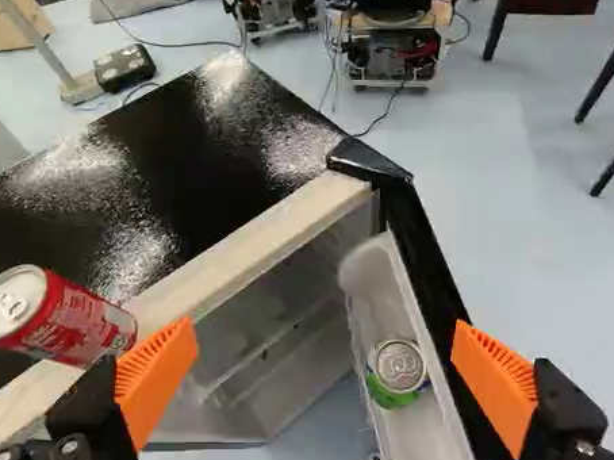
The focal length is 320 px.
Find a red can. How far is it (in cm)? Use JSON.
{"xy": [79, 322], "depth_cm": 26.3}
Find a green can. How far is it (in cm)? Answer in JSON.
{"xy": [398, 372], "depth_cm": 31.1}
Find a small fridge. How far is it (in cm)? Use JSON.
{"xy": [99, 188], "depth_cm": 42.1}
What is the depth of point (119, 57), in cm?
215.0
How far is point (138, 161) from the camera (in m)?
0.436
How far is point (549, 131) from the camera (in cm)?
144.9
